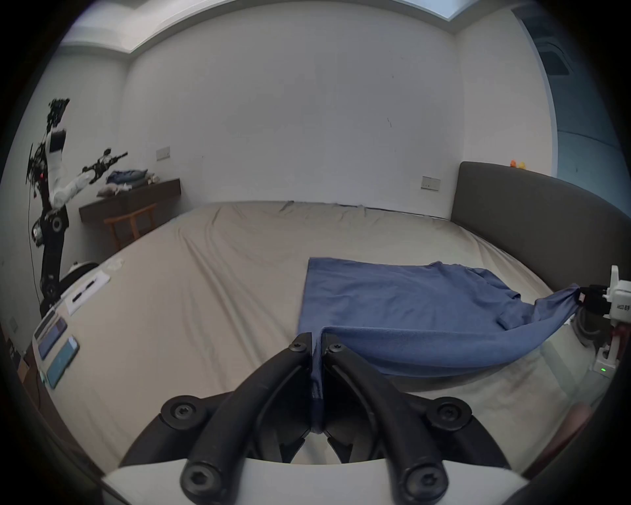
### What's the straight distance from the point at (231, 269) over to the point at (391, 289), in cm? Digits only.
43.3

### Of the two, the point at (238, 145) and the point at (427, 291), which is closest to the camera?
point at (427, 291)

### At what distance from the camera does the point at (209, 196) appear, in cm? Digits only.
127.6

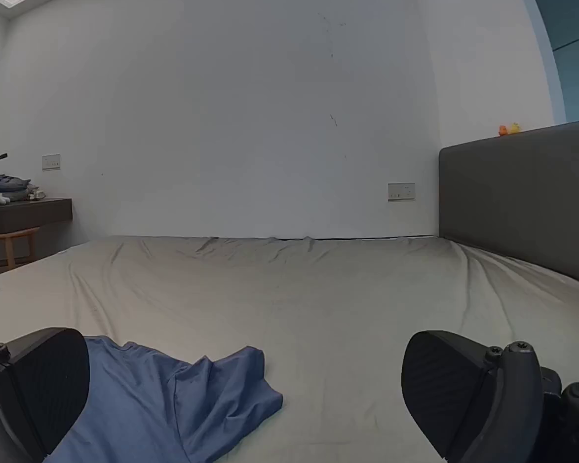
### What's the straight distance from the point at (252, 40) over to the point at (466, 90), in cm? Digits only.
120.4

### At what distance from the camera does the point at (125, 241) appear, in cm? Digits only.
132.5

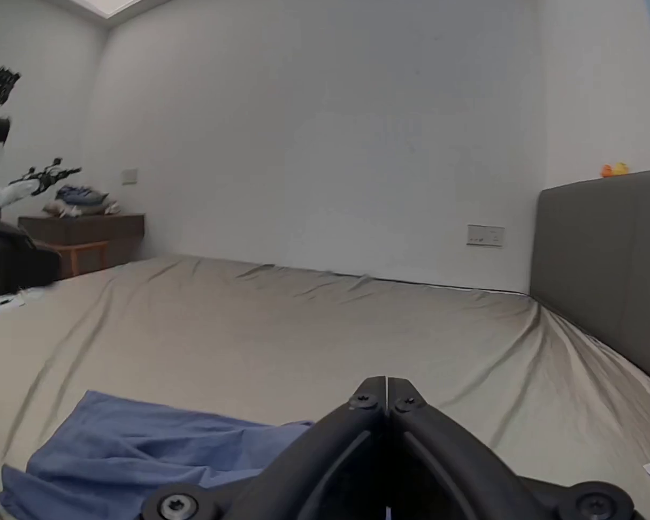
### What's the straight distance from the point at (585, 181) over to the point at (554, 219), in cm? Digits only.
25.5

### At what distance from the camera does the point at (178, 101) appear, in cm? Digits only.
160.8

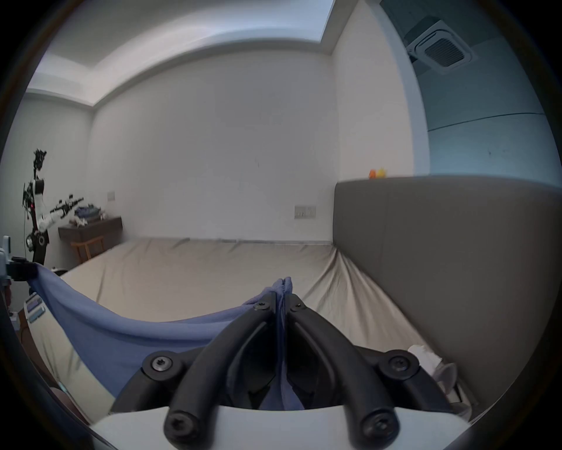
### What's the straight distance from the point at (166, 163) over to the point at (371, 136), in cm? Digits only.
161.0

### At what distance from the camera does the point at (181, 256) appear, in cm? Digits only.
99.6

